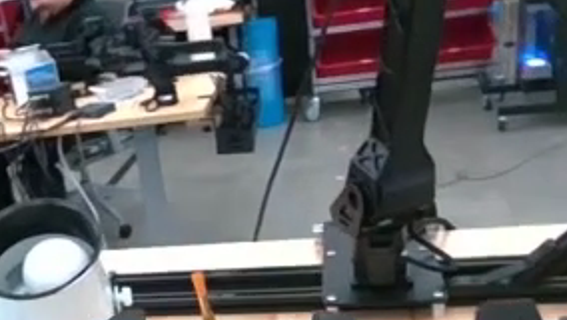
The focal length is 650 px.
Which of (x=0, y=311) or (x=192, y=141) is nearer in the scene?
(x=0, y=311)

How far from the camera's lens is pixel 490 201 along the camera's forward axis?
3.015 metres

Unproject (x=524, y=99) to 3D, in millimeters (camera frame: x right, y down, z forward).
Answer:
(1407, -346, 4216)

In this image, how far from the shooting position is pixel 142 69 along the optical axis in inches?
85.87

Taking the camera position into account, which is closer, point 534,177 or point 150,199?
point 150,199

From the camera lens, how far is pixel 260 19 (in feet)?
13.226

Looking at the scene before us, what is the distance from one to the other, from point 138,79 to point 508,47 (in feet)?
8.952

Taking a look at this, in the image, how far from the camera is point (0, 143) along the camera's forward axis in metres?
2.002

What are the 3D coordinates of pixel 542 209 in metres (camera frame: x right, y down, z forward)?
(1.050, 0.214, 2.875)

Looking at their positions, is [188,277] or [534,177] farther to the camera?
[534,177]

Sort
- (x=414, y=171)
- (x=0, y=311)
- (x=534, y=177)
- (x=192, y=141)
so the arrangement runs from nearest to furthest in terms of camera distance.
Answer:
(x=0, y=311) → (x=414, y=171) → (x=534, y=177) → (x=192, y=141)

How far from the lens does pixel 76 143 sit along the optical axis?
83.17 inches

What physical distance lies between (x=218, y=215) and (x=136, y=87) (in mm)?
1022

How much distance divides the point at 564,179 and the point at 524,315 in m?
2.890

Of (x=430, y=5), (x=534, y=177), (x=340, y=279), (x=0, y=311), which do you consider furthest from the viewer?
(x=534, y=177)

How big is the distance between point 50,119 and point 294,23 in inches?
103.82

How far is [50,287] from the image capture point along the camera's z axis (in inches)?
18.58

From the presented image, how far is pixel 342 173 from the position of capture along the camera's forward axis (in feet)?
11.326

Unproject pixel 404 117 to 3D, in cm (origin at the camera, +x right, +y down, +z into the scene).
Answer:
(10.6, -3.7, 62.2)

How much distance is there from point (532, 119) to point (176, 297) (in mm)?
3677

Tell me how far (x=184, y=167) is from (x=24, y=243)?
3238mm

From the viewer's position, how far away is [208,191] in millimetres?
3350

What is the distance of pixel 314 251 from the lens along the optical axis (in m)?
0.829
